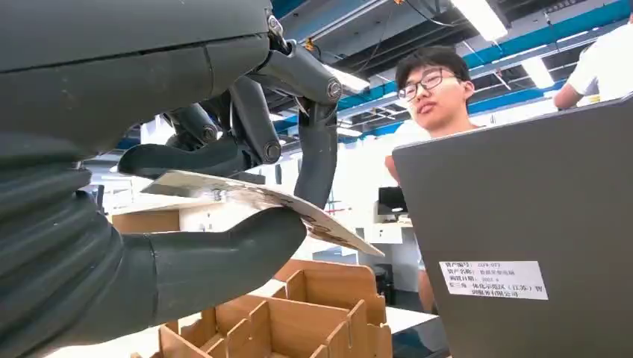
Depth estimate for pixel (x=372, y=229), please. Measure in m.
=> The estimated depth of pixel (x=372, y=229) from the camera is 2.74 metres.
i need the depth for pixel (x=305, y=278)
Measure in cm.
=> The camera is separated from pixel (x=305, y=278) by 33 centimetres.
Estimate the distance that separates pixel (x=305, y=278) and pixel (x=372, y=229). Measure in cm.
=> Pixel (x=305, y=278) and pixel (x=372, y=229) are 246 centimetres apart.
